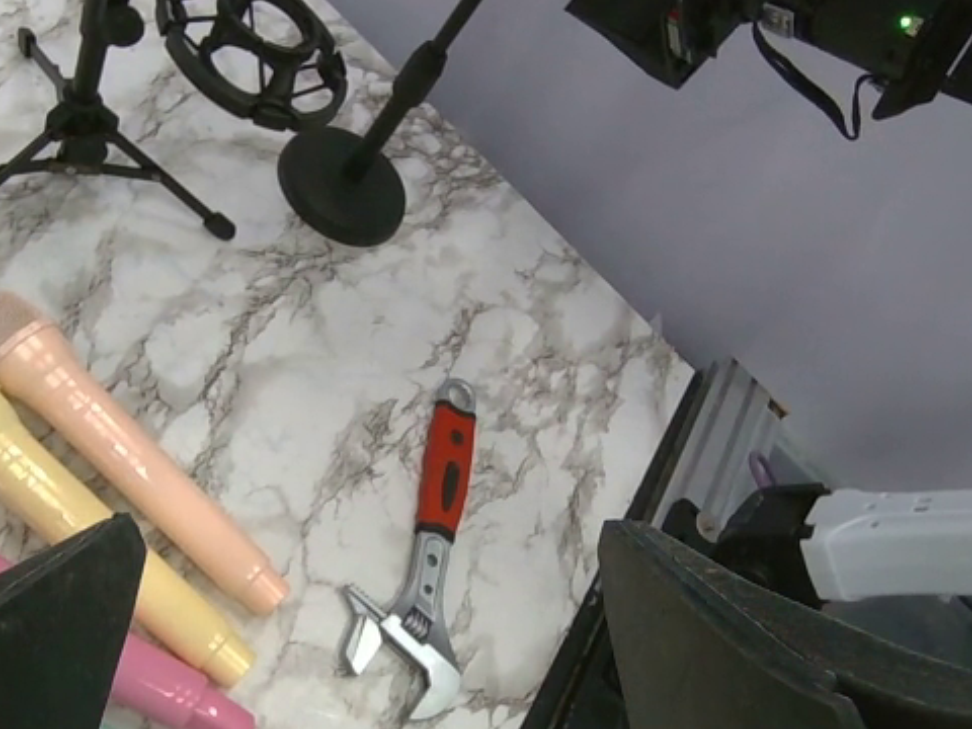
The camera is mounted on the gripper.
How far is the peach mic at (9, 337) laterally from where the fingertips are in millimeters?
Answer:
Left: 205mm.
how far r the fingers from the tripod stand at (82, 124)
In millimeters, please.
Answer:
430mm.
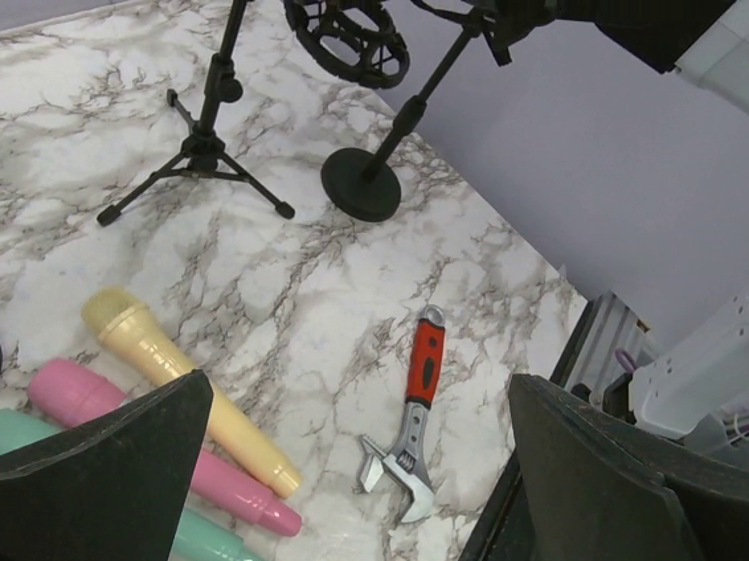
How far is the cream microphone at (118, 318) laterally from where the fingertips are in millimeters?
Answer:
Left: 207mm.
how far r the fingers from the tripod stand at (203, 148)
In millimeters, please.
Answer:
440mm.
